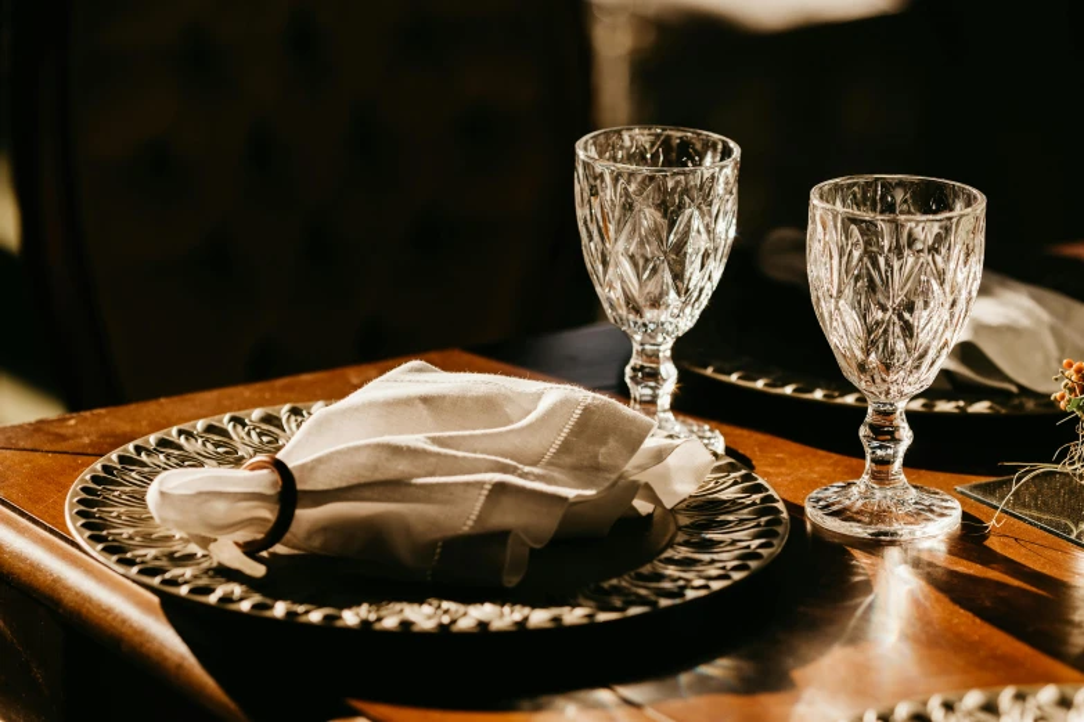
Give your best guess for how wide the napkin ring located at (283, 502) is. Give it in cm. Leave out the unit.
4.0
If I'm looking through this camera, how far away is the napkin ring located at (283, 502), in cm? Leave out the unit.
95.1
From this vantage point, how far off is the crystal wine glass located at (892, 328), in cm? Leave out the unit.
105.3
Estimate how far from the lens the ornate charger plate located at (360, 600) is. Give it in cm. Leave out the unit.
93.0
